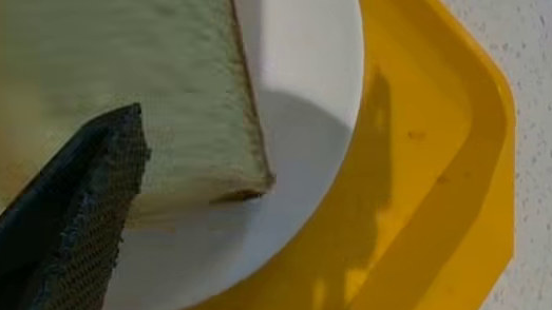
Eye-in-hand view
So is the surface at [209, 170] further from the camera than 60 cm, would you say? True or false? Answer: false
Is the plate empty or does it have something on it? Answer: It has something on it
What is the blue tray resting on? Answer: The tray is yellow, not blue, and it rests on a pale speckled surface.
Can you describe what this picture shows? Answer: A dark, textured gripper finger reaches over a pale slice that looks like bread with a thin brown crust, on a white plate and a yellow tray set on a speckled surface.
